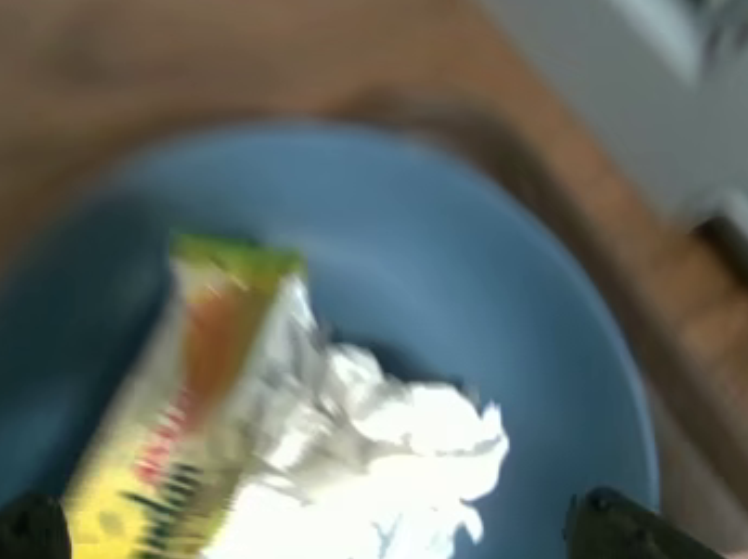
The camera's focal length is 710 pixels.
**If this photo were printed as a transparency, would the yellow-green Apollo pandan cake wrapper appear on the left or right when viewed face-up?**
left

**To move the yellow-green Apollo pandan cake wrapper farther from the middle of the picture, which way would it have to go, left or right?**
left

